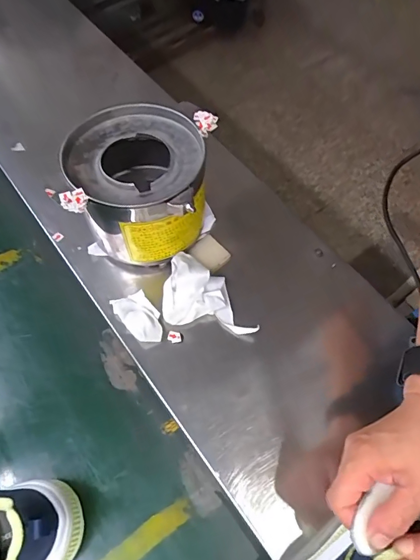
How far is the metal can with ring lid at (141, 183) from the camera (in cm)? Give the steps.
Edges: (134, 104), (134, 265)
Actual span ≈ 18.0 cm
Span in pixels = 265 − 104 = 161 px
Focal length ≈ 400 px
Depth = focal length × actual span / span in pixels = 400 × 18.0 / 161 = 44.7 cm
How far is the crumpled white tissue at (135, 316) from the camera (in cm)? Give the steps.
Edges: (124, 297), (159, 342)
Actual span ≈ 6.1 cm
Span in pixels = √((159 − 124)² + (342 − 297)²) = 57 px
Depth = focal length × actual span / span in pixels = 400 × 6.1 / 57 = 42.8 cm
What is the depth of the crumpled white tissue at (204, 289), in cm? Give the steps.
Edges: (171, 259), (258, 330)
Actual span ≈ 12.3 cm
Span in pixels = √((258 − 171)² + (330 − 259)²) = 112 px
Depth = focal length × actual span / span in pixels = 400 × 12.3 / 112 = 43.9 cm
